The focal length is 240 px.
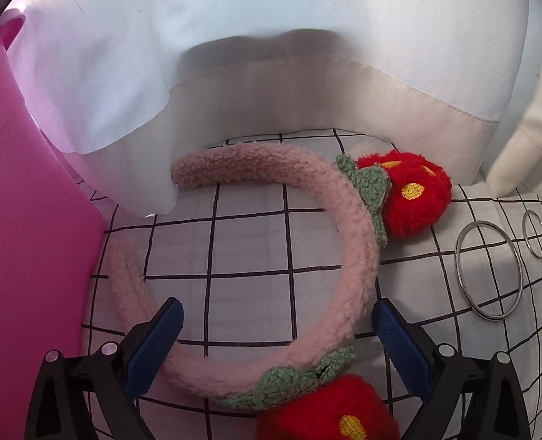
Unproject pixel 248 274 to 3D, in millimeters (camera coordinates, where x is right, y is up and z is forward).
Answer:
(-12, -30, 128)

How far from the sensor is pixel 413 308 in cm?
10.5

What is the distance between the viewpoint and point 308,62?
142 mm

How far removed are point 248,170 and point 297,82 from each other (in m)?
0.079

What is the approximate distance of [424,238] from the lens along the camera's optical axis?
4.92 inches

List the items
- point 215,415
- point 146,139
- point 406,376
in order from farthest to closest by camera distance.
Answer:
point 146,139 → point 215,415 → point 406,376

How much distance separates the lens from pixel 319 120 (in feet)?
0.597

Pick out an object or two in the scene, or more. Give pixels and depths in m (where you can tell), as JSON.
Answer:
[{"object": "pink box", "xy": [28, 246]}, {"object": "fuzzy pink headband", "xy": [359, 246], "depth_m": 0.096}]

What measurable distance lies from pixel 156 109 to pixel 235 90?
0.226 feet

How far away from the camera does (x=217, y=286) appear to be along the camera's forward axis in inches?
4.98

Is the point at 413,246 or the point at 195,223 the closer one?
the point at 413,246

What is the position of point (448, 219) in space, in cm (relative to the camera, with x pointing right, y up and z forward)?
(12.3, 0.2, 12.9)

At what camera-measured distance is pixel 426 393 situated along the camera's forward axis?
1.84 inches

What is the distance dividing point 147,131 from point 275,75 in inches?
3.87

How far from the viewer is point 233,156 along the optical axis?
147mm

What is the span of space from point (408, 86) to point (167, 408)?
0.234 meters

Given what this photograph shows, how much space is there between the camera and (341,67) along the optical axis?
0.140 metres
